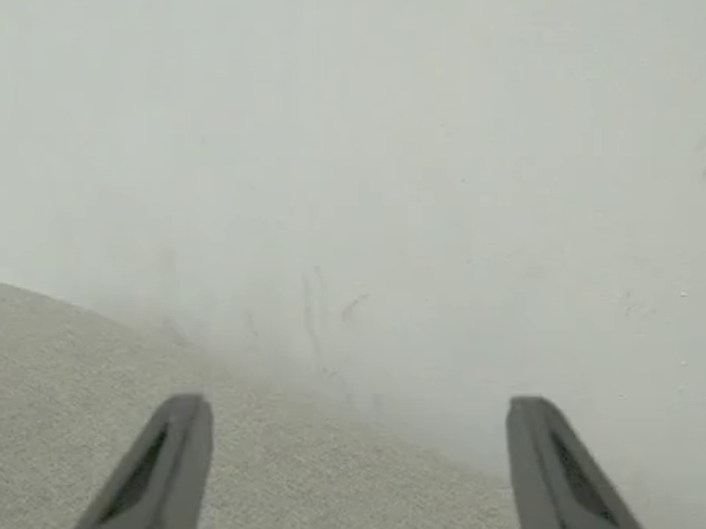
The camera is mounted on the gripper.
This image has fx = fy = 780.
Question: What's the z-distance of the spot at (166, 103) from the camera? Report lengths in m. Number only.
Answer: 0.546

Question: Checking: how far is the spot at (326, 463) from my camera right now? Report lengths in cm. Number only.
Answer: 33.0

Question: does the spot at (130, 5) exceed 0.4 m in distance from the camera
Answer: yes

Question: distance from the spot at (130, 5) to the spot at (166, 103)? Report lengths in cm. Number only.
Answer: 6.8

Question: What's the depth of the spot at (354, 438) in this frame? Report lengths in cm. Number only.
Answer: 35.8

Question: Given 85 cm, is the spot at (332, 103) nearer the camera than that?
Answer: yes

